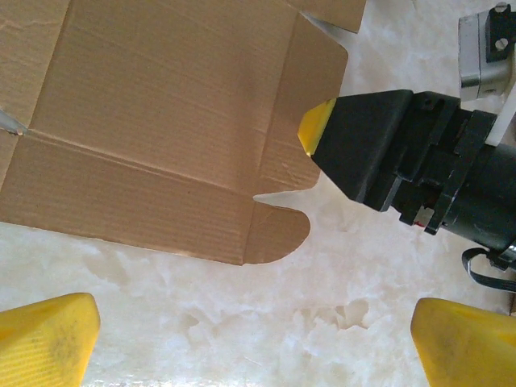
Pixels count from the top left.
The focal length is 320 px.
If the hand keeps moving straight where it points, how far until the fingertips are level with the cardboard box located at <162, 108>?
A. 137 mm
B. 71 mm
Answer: A
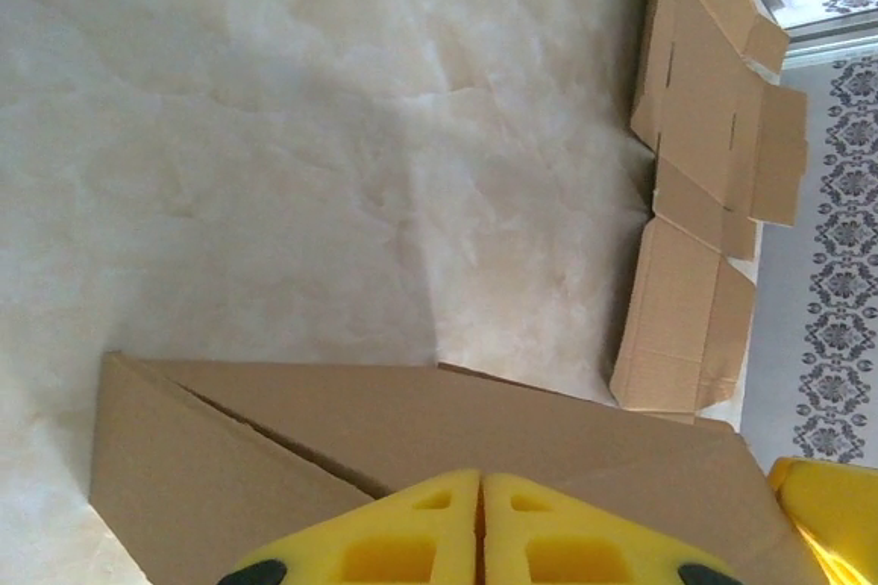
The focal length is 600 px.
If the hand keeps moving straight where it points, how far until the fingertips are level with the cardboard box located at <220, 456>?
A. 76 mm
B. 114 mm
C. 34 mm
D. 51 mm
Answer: C
